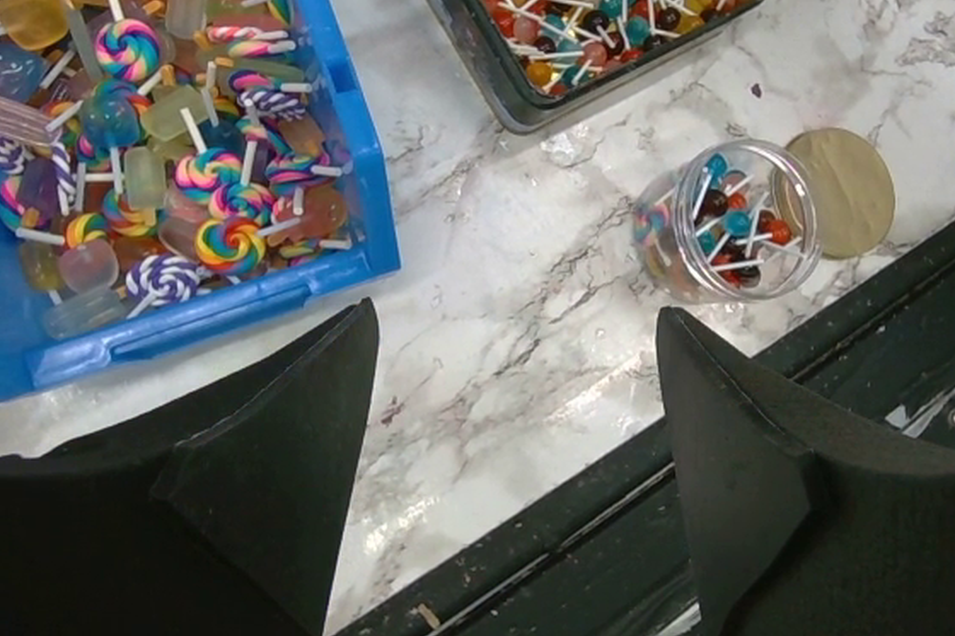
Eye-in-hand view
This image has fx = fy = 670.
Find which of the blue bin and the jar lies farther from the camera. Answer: jar
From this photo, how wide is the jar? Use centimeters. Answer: 9.7
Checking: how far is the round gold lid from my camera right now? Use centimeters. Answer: 42.2
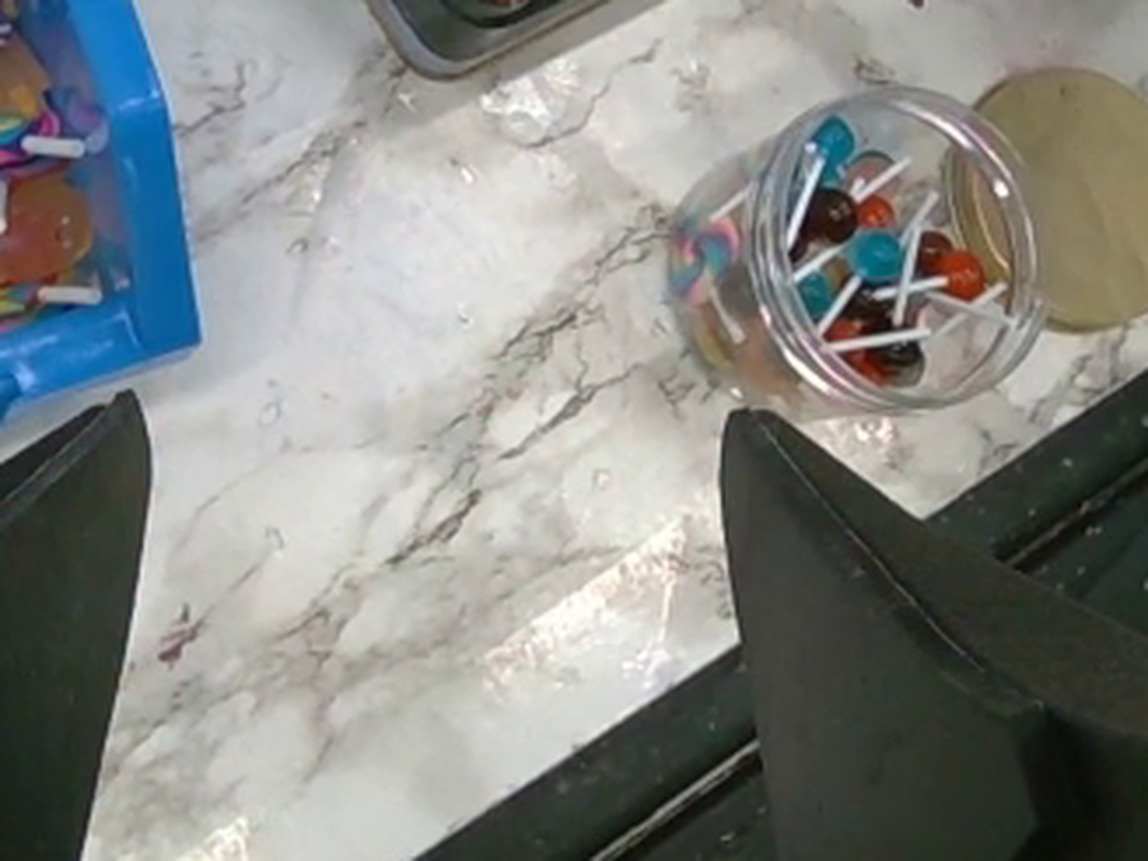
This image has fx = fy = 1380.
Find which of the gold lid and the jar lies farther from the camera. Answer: gold lid
